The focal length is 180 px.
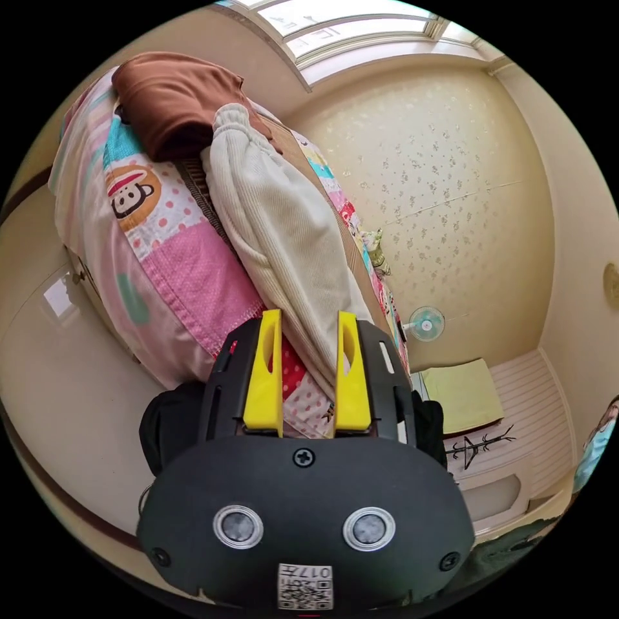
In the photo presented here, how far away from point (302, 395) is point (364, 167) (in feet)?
6.36

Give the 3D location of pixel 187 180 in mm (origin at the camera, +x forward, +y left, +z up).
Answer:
(193, 177, 189)

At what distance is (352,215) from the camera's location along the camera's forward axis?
4.863 feet

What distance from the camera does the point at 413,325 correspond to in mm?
1867

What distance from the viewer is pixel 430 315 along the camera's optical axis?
1.72 meters

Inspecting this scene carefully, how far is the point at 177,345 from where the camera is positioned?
221 millimetres

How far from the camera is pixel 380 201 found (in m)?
1.53

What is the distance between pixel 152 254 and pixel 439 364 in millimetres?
3162

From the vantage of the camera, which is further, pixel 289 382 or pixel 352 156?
pixel 352 156

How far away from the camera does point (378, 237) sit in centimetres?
156.0

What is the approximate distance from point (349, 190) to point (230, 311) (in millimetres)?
1835

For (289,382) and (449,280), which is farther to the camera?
(449,280)

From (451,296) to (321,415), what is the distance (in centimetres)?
223.4

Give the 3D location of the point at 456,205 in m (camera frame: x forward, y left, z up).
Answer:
(1.274, -1.433, 1.033)

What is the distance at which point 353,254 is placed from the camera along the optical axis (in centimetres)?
97.3

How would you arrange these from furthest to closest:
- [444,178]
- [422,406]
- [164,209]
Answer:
[444,178] → [422,406] → [164,209]

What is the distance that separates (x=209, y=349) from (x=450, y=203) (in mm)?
2147

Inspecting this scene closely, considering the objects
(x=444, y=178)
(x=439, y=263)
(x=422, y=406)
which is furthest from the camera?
(x=439, y=263)

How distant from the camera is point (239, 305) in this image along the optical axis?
0.24 m

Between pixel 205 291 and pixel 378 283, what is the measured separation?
1568 mm

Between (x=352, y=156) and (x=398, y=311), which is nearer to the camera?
(x=352, y=156)

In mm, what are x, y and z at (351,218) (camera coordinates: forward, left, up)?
(1384, -340, 748)

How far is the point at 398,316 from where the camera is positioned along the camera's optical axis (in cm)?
210.1
